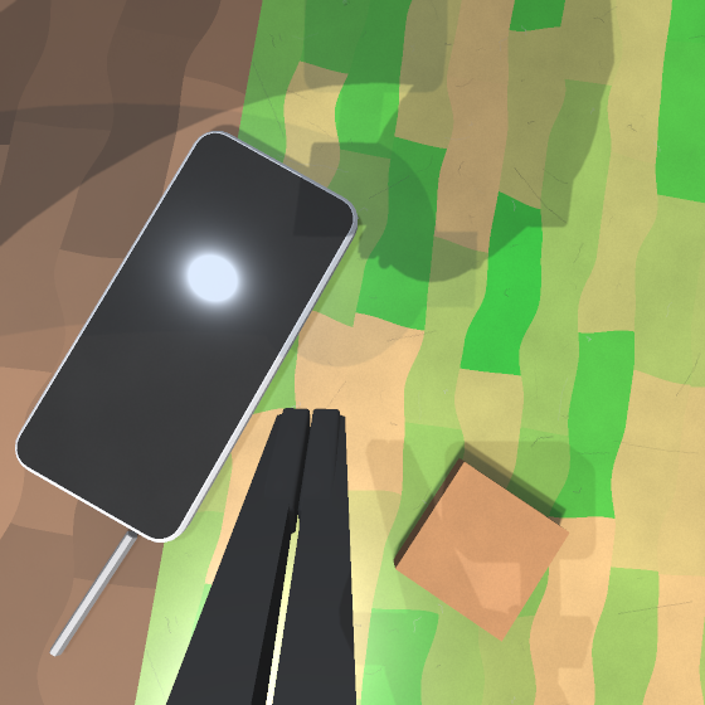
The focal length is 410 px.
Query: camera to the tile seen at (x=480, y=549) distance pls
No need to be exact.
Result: About 0.16 m
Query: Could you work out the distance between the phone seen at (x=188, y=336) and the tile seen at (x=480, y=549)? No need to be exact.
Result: About 0.14 m
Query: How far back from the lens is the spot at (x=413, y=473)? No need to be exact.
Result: About 0.17 m
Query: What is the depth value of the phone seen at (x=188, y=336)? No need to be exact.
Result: About 0.16 m
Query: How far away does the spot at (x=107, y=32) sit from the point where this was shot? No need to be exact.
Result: About 0.18 m
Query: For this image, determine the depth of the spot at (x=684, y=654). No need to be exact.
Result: About 0.17 m
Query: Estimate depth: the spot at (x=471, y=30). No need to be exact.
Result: About 0.18 m
